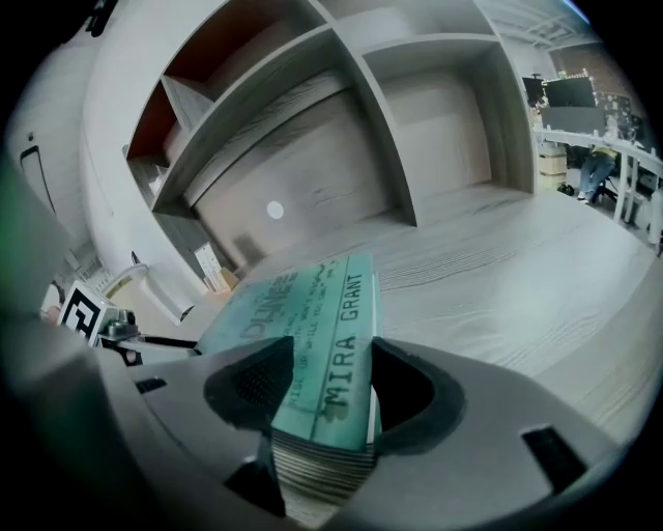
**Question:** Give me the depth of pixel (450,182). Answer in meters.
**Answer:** About 0.291 m

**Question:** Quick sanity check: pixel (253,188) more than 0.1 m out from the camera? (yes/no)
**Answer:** Yes

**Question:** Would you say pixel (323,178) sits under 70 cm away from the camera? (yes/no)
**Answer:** Yes

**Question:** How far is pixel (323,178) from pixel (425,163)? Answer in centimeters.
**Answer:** About 23.2 cm

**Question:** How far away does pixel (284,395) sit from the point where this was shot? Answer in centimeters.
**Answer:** About 7.9 cm

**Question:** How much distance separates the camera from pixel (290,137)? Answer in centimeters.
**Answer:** About 28.2 cm

